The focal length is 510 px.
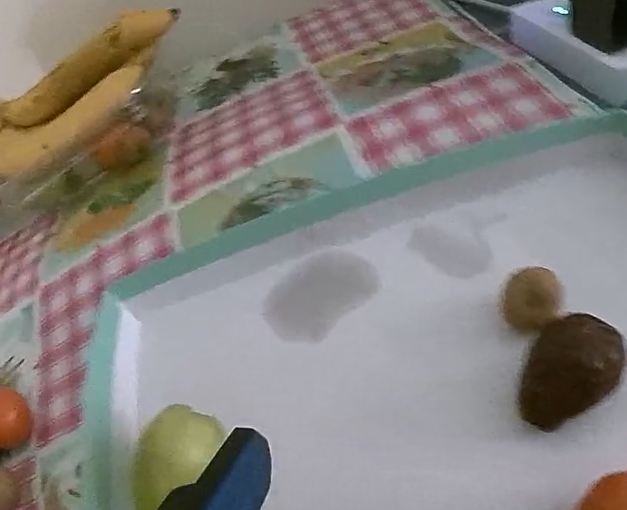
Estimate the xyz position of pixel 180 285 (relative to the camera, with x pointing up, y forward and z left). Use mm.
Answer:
(-15, 267, 72)

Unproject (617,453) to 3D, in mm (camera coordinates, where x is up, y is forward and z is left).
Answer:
(-71, 145, -105)

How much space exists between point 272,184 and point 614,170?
7.61 inches

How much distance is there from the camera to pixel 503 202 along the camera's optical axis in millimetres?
238

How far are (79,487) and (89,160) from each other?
10.57 inches

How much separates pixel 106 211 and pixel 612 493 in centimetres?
36.1

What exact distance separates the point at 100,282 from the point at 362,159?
0.600 ft

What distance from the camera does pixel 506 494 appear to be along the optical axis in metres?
0.15

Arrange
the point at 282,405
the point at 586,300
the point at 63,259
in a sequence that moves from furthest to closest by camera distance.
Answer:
1. the point at 63,259
2. the point at 282,405
3. the point at 586,300

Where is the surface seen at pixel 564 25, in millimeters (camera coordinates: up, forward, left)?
(162, 288, -159)

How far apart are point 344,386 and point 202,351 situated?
80 mm

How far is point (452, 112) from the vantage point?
28.8 centimetres

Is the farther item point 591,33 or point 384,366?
point 591,33

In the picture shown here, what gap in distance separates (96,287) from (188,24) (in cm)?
30.3

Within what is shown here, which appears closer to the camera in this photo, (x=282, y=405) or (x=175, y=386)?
(x=282, y=405)

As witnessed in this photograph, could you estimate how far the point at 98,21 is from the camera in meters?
0.45

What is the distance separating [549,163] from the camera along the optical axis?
23.4 centimetres

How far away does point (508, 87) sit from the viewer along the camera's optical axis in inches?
11.27

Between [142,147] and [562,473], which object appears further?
[142,147]

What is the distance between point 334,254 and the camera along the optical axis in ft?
0.83

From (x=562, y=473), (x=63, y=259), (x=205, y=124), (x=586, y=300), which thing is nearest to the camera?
(x=562, y=473)

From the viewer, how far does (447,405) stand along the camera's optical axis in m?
0.18

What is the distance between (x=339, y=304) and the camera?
23.3cm
